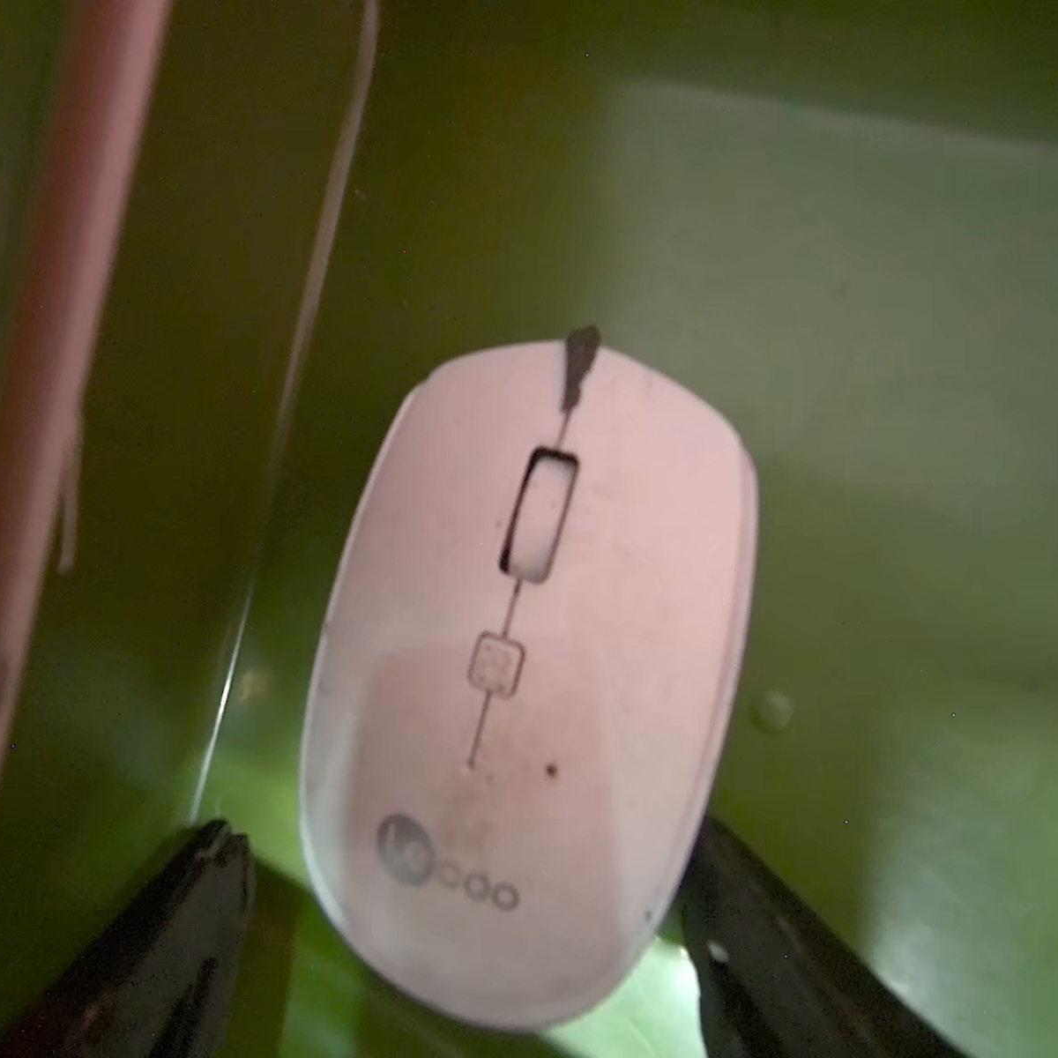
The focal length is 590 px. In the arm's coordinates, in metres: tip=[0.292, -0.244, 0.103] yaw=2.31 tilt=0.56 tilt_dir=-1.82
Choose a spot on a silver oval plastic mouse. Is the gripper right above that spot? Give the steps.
Silver oval plastic mouse: pixel (528, 663)
Going straight down, the gripper lands at: (456, 856)
Offset right in the image ≈ 0.014 m
Offset up in the image ≈ 0.032 m
Image right, in the arm's axes = (cos(yaw), sin(yaw)) = (cos(2.31), sin(2.31)) = (-0.674, 0.739)
Image up, in the arm's axes = (-sin(yaw), cos(yaw)) = (-0.739, -0.674)
Move = offset right × image right + offset up × image up = 0.014 × (-0.674, 0.739) + 0.032 × (-0.739, -0.674) = (-0.033, -0.011) m
New position = tip + move = (0.292, -0.244) + (-0.033, -0.011) = (0.259, -0.255) m
Distance to move = √((-0.033)² + (-0.011)²) = 0.035 m
Lined up (within 0.02 m)? 0.035 ≥ 0.02, so no
